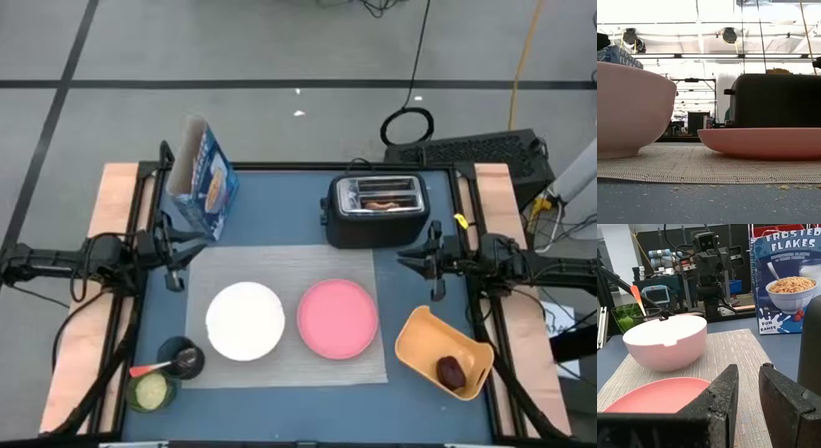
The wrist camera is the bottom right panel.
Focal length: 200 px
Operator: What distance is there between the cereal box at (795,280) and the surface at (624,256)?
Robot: 4.66 meters.
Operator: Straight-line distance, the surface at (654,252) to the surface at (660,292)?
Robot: 0.61 meters.
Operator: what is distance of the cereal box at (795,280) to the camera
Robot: 0.46 meters.
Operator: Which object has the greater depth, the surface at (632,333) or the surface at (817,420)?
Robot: The surface at (632,333).
